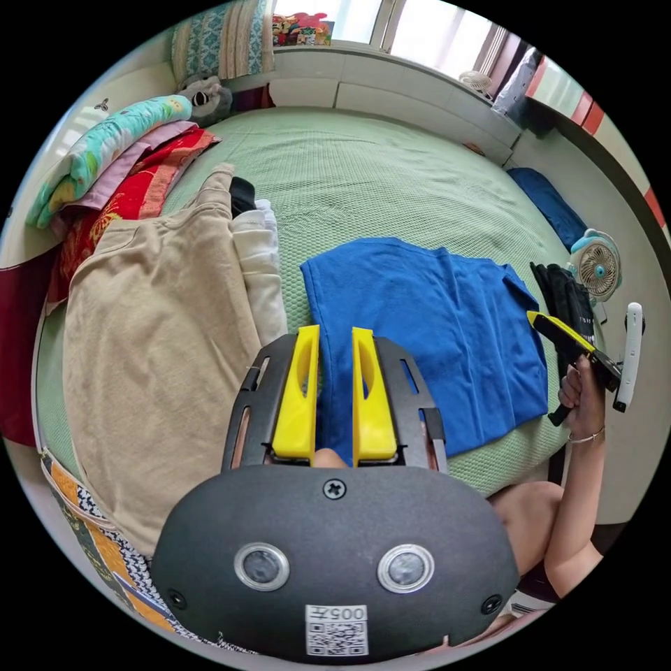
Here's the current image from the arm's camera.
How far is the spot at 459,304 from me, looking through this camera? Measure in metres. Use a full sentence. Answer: The range from the camera to the spot at 459,304 is 0.256 m.
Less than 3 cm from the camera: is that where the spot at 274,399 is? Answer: No
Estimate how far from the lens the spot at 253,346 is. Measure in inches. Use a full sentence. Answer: Along the camera's viewing axis, the spot at 253,346 is 5.0 in out.
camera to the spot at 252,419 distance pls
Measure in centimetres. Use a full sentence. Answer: The distance from the camera to the spot at 252,419 is 6.9 cm.
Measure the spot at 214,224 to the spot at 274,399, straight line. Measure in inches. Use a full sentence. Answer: The distance of the spot at 214,224 from the spot at 274,399 is about 5.3 in.
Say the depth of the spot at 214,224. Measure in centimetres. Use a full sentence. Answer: The z-distance from the camera to the spot at 214,224 is 11.4 cm.
